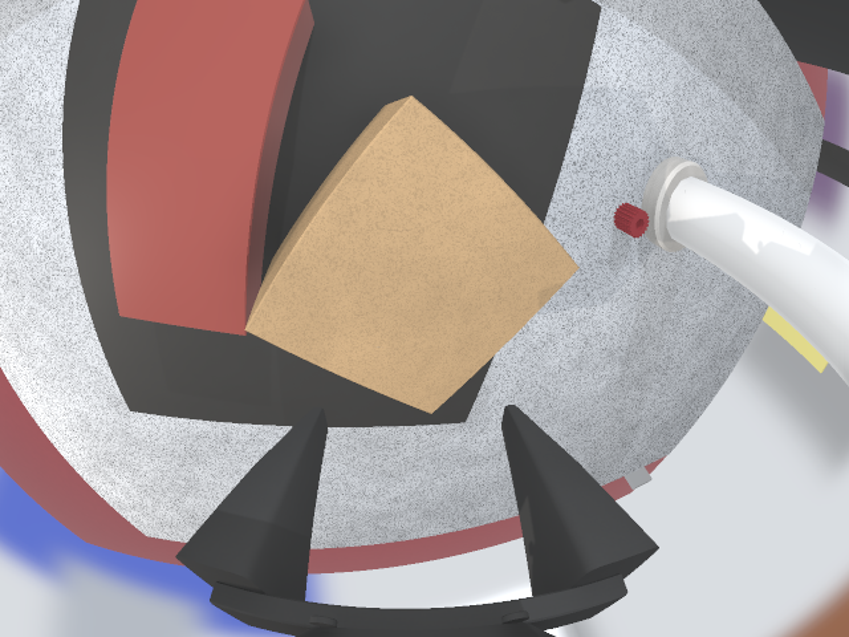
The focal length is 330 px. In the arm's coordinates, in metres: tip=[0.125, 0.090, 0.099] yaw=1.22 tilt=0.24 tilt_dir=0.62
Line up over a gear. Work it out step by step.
Gear: at (629, 219)
Going straight down, the gripper lands at: (392, 338)
Offset right in the image ≈ 0.194 m
Offset up in the image ≈ 0.034 m
Image right, in the arm's axes = (cos(yaw), sin(yaw)) = (cos(1.22), sin(1.22)) = (0.344, 0.939)
Image up, in the arm's axes = (-sin(yaw), cos(yaw)) = (-0.939, 0.344)
Move = offset right * image right + offset up * image up = 0.194 * (0.344, 0.939) + 0.034 * (-0.939, 0.344) = (0.035, 0.194) m
Goal = tip + move = (0.125, 0.090) + (0.035, 0.194) = (0.160, 0.284) m
Length of the move = sqrt(0.035^2 + 0.194^2) = 0.197 m
Lined up to begin with (within 0.02 m)? 0.197 >= 0.02, so no
